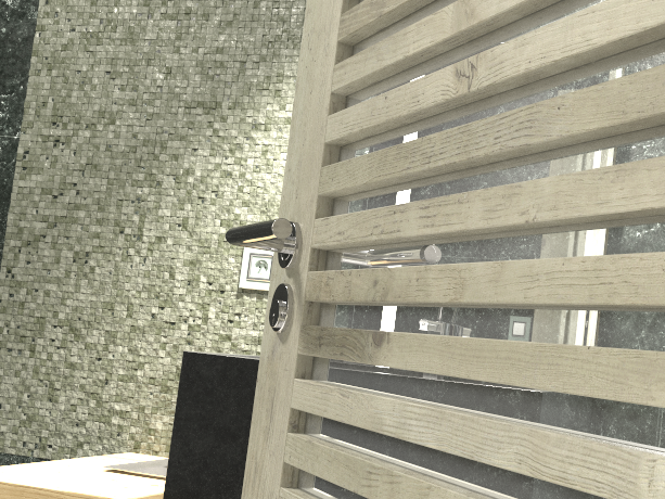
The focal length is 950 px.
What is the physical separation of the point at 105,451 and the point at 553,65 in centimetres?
243

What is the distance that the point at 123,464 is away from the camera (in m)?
2.56

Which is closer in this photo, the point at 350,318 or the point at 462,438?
the point at 462,438

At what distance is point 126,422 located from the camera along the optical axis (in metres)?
2.91

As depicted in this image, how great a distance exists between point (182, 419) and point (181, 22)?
1383 millimetres

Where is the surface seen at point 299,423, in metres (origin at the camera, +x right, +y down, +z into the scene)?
(-0.04, 0.21, 1.19)

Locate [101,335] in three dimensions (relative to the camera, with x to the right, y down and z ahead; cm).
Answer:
(-66, 25, 299)

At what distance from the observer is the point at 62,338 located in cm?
304

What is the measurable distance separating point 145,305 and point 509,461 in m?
2.31

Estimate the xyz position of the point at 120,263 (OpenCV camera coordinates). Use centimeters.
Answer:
(-60, 4, 300)

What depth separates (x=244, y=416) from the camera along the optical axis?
6.78 feet

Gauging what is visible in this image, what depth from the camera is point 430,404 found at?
2.96 ft

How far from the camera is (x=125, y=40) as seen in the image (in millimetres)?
3100

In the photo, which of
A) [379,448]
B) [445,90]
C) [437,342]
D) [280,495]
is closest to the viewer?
[437,342]

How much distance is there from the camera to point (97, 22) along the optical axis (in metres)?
3.15

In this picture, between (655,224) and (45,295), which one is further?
(45,295)

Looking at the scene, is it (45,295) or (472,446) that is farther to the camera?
(45,295)

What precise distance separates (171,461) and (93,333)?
0.97 meters

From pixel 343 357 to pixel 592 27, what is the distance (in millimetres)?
492

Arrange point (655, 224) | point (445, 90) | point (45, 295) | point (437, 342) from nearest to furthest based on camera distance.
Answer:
point (655, 224)
point (437, 342)
point (445, 90)
point (45, 295)

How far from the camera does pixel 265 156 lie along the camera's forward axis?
2.85m

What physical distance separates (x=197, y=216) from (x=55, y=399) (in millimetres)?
687

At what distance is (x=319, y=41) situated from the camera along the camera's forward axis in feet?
4.25
